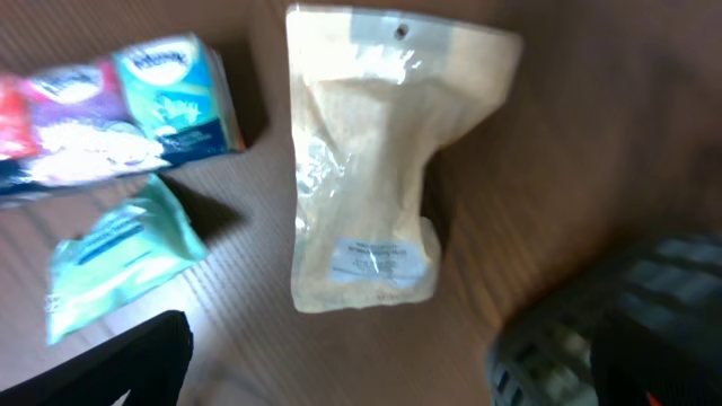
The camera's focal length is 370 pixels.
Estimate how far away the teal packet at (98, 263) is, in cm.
24.1
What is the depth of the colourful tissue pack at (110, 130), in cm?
21.5
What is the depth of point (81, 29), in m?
0.26
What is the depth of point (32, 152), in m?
0.21
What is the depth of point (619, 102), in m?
0.31
